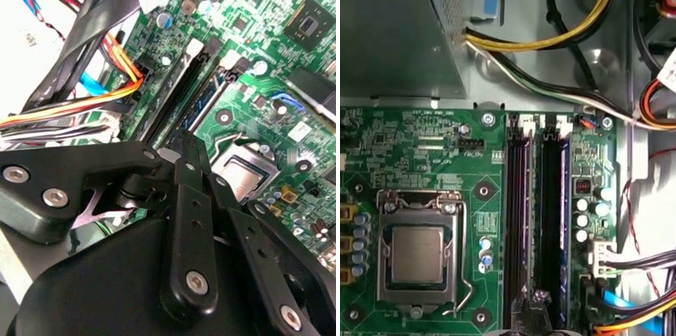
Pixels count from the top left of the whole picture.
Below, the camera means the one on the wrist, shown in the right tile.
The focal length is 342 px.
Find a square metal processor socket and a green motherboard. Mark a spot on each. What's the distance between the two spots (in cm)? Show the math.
Square metal processor socket: pixel (415, 255), depth ≈ 19.7 cm
Green motherboard: pixel (407, 141), depth ≈ 20.6 cm
Offset across the image ≈ 6.8 cm
Depth offset = 20.6 − 19.7 = 0.9 cm
Total distance = √(offset across the image² + depth offset²) = √(6.8² + 0.9²) = 6.9 cm
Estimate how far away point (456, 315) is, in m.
0.202
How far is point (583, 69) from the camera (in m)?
0.218
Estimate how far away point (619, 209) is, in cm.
21.6
